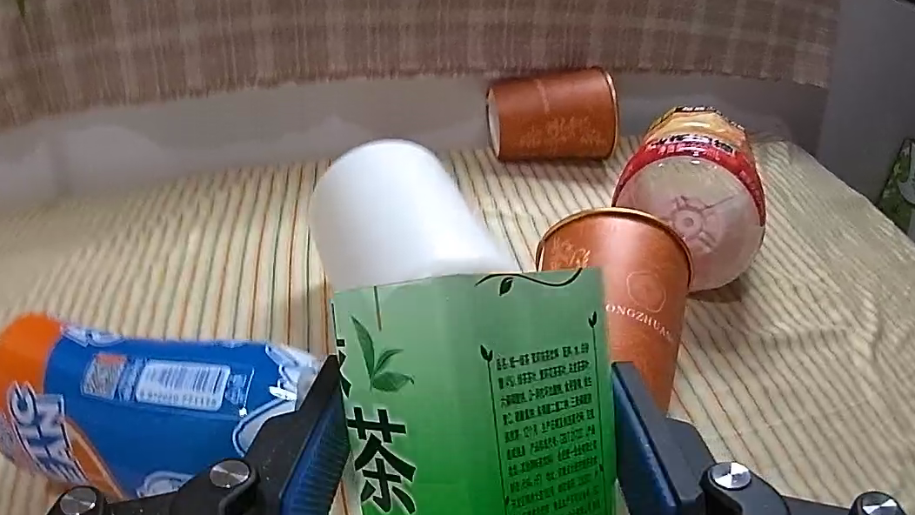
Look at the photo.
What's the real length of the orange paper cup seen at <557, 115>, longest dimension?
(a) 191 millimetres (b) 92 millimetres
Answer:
(b)
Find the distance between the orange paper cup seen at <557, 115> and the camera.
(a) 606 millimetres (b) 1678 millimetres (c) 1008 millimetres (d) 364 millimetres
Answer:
(d)
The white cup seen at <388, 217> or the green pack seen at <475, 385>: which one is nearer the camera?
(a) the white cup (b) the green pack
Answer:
(b)
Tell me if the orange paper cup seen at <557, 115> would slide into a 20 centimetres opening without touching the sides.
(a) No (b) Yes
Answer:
(b)
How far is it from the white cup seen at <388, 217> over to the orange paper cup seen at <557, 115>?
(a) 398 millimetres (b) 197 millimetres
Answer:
(b)
